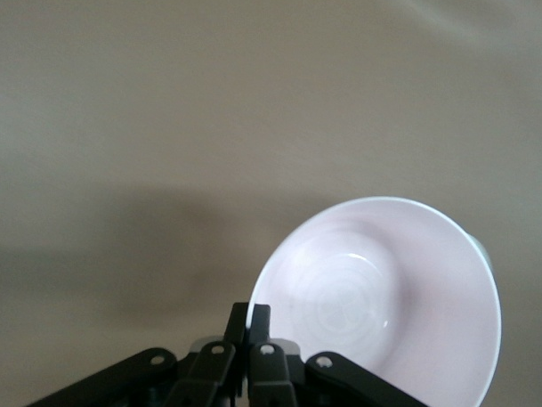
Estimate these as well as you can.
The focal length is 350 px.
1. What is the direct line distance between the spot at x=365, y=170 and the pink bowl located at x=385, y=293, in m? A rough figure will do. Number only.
0.18
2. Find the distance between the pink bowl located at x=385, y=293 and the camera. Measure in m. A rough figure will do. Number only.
0.19
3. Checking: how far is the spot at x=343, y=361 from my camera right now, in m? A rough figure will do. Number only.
0.11
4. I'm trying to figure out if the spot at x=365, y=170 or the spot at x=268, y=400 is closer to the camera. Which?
spot at x=268, y=400
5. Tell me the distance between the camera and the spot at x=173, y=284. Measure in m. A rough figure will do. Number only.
0.30
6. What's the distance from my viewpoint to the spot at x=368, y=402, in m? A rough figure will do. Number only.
0.09
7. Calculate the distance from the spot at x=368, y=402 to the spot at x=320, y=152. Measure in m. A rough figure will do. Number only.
0.26
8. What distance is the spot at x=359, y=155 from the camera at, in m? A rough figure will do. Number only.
0.34
